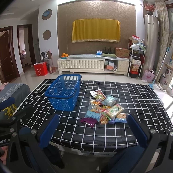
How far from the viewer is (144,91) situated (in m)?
0.595

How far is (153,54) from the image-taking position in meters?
1.337

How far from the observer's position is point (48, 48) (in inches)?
81.05

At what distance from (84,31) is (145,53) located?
1.576m

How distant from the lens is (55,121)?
9.9cm

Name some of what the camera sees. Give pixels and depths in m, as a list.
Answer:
- checked tablecloth (132, 101): 0.505 m
- blue basket (65, 92): 0.645 m

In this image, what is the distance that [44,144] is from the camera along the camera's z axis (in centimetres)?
6.3

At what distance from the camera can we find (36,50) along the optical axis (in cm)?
295.3

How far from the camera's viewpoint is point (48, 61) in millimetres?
2173

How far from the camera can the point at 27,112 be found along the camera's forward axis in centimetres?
10.4

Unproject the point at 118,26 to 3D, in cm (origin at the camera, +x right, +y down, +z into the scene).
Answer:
(72.1, -144.8, 142.6)

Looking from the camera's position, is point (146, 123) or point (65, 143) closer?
point (65, 143)

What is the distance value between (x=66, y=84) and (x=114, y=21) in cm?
187.1

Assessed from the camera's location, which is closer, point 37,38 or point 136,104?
point 136,104

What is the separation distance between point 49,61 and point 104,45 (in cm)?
164.6

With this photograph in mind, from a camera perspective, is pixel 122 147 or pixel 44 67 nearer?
pixel 122 147

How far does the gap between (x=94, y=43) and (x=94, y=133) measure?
6.643 feet

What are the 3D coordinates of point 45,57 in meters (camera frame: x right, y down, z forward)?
(-1.239, -0.896, 2.145)
